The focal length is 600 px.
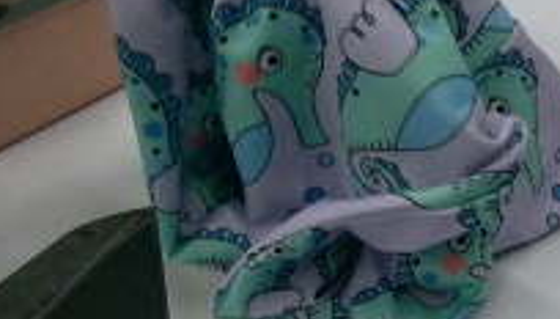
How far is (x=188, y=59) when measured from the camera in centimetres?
22.3

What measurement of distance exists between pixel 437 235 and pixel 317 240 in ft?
0.151

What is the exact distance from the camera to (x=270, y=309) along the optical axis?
0.229 m

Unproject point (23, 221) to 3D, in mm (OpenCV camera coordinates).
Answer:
(-141, 35, 366)

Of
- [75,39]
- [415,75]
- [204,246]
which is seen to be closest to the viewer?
[415,75]

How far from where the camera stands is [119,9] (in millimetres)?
212

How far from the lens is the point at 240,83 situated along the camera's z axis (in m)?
0.207

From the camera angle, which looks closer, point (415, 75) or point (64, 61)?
point (415, 75)

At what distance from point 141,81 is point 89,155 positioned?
200mm

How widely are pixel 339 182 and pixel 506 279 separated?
0.252ft

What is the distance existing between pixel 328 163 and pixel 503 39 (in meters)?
0.083

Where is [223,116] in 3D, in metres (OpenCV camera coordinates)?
(-0.018, -0.015, 0.216)

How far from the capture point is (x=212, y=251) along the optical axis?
23.7 centimetres

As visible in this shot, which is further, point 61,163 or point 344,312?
point 61,163

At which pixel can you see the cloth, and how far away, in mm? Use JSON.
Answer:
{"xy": [360, 105], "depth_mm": 186}

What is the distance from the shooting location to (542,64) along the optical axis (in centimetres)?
22.6

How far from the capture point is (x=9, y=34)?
1.362 feet

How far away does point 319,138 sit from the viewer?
21.5 centimetres
